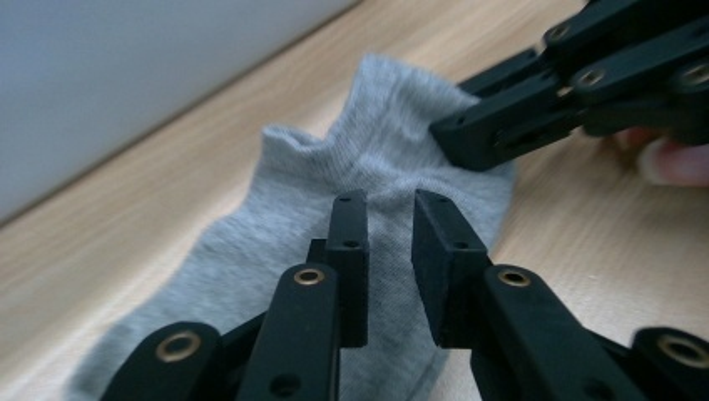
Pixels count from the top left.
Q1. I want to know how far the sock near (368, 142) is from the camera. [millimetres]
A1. Somewhere near 104 millimetres.

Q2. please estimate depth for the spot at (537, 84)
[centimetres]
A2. 10.6 centimetres.

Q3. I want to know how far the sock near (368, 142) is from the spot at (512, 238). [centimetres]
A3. About 6.7 centimetres apart.

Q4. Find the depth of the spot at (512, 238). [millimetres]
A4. 131 millimetres.

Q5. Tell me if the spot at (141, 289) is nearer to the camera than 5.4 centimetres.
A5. no

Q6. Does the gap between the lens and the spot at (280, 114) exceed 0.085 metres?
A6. yes

